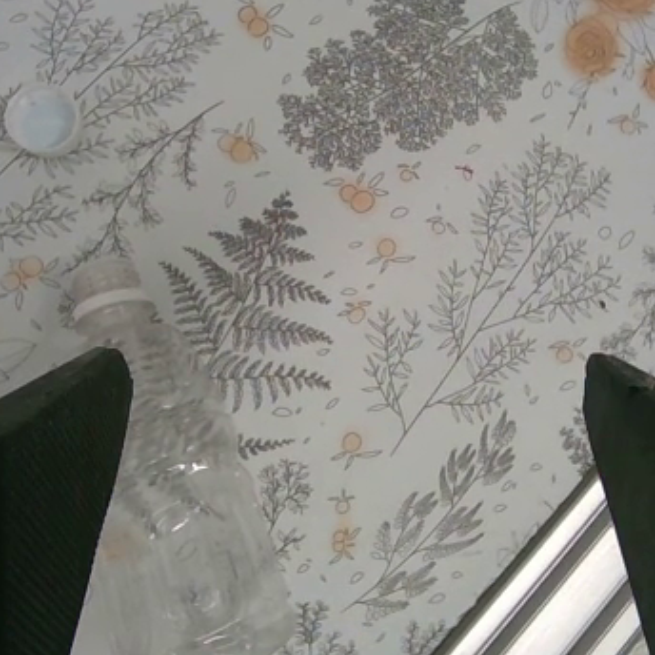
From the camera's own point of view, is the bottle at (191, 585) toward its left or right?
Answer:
left
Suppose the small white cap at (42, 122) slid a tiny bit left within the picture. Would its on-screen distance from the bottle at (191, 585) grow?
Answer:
yes
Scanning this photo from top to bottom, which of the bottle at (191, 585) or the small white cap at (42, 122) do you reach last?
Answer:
the bottle
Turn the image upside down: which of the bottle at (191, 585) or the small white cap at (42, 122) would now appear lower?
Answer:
the small white cap
